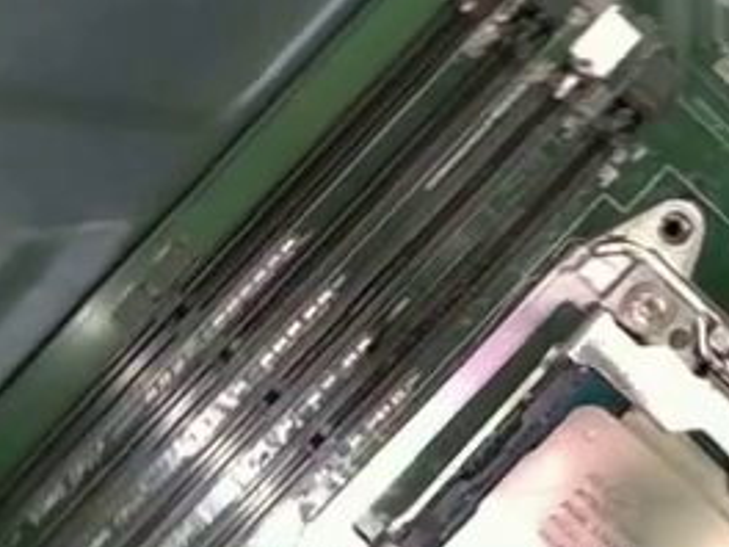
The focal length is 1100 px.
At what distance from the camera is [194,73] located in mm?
150

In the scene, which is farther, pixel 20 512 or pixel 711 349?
pixel 20 512

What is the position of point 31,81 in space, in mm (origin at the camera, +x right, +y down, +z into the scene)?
(-32, -19, 112)

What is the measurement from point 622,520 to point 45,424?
0.097 meters

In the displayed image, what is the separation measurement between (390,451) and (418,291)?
2.7cm

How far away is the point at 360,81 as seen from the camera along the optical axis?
18.0 centimetres

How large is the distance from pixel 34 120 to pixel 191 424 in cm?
8.1

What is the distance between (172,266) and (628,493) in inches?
3.26

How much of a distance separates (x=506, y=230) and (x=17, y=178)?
0.258 ft

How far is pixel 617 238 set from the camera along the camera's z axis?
0.571 feet

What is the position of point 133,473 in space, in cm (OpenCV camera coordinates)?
(-3.7, 3.3, 19.2)

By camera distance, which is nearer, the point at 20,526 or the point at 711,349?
the point at 711,349

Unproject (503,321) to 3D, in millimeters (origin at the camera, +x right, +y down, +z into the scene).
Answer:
(23, 8, 180)

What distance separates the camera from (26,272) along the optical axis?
0.558 ft

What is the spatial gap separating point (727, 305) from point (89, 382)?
107 mm

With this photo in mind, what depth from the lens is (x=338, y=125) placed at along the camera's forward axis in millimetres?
181

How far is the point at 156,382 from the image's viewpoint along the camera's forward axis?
19.0 cm

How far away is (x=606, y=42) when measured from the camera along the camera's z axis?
158 millimetres

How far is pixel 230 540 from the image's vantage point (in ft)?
0.628

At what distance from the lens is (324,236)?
0.601ft
